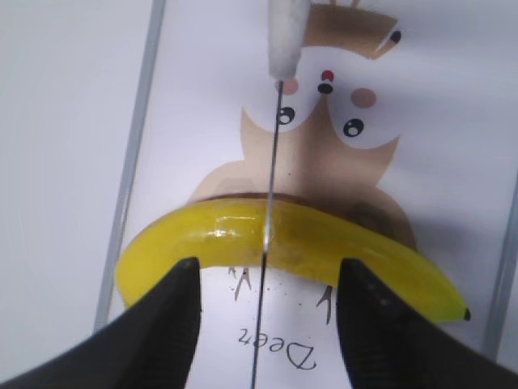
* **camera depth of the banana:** 19.4 centimeters
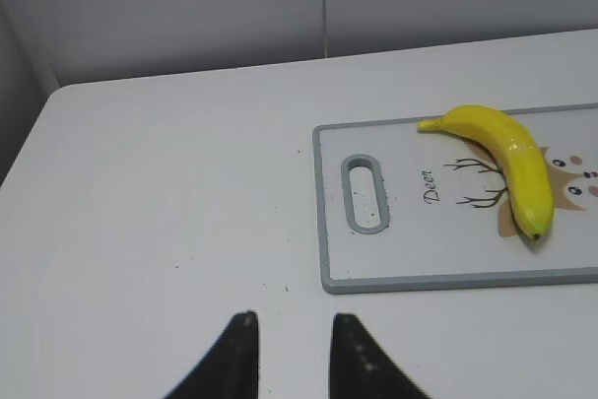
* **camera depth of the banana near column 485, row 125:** 47.3 centimeters
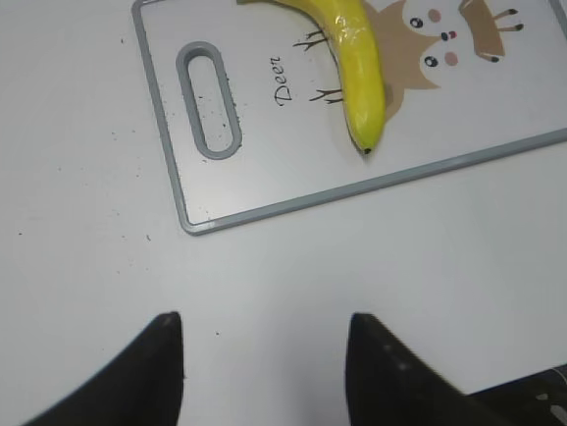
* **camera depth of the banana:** 38.4 centimeters
